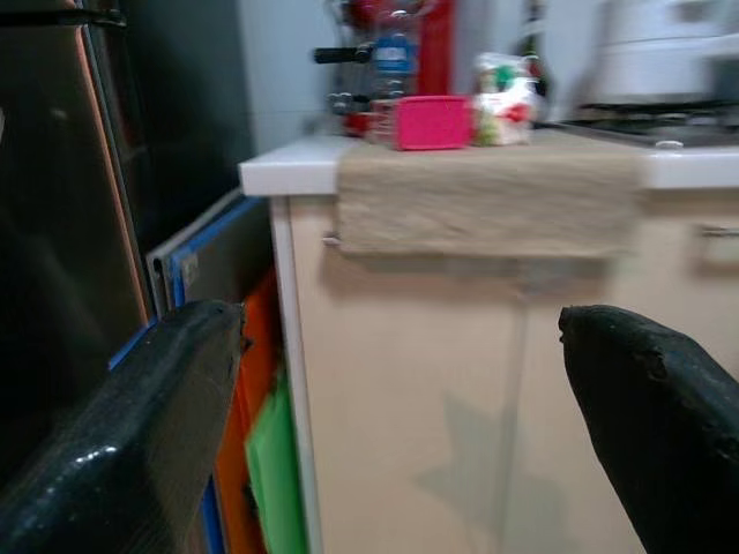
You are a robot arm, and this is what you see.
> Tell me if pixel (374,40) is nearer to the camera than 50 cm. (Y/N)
N
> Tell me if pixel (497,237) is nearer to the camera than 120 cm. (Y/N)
Y
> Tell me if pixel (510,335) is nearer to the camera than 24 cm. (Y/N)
N
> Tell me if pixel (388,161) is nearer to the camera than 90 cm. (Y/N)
Y
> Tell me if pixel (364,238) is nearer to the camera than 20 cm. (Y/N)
N
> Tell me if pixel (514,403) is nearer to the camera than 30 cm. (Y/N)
N
